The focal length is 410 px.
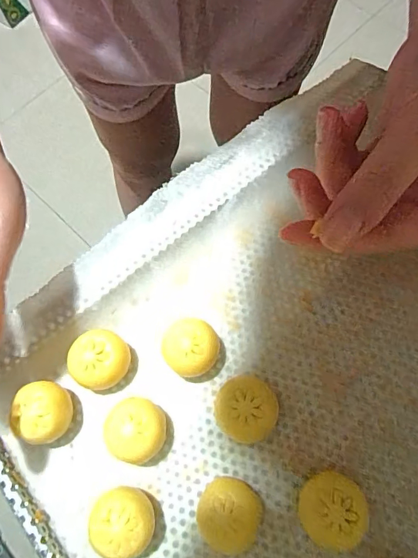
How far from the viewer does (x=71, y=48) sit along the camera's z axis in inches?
18.06

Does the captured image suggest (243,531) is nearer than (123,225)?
Yes

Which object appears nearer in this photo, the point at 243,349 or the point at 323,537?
the point at 323,537

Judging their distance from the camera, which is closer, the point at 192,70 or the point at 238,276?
the point at 238,276

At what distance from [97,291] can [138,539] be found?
11.4cm

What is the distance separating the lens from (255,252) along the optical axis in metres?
0.233

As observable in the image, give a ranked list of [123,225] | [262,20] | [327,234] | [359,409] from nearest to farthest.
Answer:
1. [327,234]
2. [359,409]
3. [123,225]
4. [262,20]

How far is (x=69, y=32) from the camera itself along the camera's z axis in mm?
442

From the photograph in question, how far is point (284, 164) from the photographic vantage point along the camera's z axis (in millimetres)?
241

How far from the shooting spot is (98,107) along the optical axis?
0.536 meters

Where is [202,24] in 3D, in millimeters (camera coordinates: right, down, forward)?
(-7, -256, 417)

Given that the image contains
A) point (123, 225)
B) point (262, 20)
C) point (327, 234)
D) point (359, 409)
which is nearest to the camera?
point (327, 234)

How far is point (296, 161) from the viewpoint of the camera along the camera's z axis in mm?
240

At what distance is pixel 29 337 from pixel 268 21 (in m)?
0.408

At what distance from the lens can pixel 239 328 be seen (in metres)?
0.217

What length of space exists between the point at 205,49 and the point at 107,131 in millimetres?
248

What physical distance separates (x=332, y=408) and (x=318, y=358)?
0.081ft

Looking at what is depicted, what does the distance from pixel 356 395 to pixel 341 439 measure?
0.072ft

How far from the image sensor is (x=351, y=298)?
0.219m

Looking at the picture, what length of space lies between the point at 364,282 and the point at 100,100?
0.429 meters

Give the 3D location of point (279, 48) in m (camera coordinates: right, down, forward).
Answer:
(0.080, -0.262, 0.470)

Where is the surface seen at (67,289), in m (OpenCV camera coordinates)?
(-0.073, 0.005, 0.214)

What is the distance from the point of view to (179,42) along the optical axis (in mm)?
419
